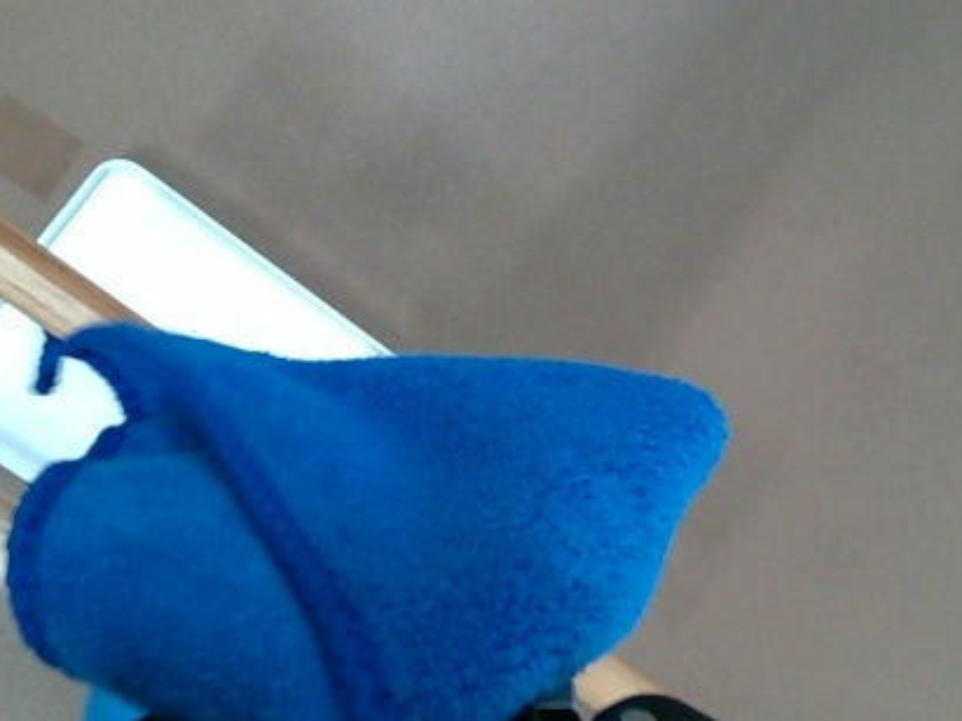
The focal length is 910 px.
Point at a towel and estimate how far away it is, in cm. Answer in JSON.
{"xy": [338, 565], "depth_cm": 9.5}
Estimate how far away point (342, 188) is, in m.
0.318
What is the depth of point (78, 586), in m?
0.093
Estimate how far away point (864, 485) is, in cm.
36.2
